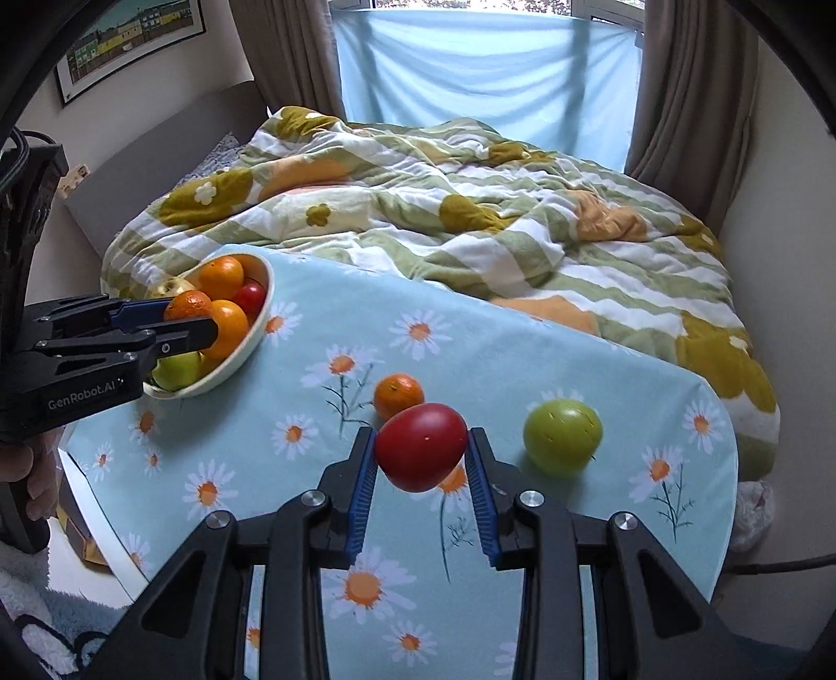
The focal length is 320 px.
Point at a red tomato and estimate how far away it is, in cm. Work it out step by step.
Location: (419, 444)
Opposite edges: (386, 474), (459, 414)
Size in the image = sqrt((459 - 386)**2 + (474 - 414)**2) = 94 px
True size ~ 3.4 cm
Distance = focal length * true size / size in the image = 320 * 3.4 / 94 = 11.6 cm
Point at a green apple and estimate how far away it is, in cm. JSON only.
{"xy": [561, 433], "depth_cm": 18.1}
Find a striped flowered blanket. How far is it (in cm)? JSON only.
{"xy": [547, 235], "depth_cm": 57.8}
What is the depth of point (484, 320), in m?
0.293
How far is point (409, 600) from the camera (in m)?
0.171
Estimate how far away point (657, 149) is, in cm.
73.3
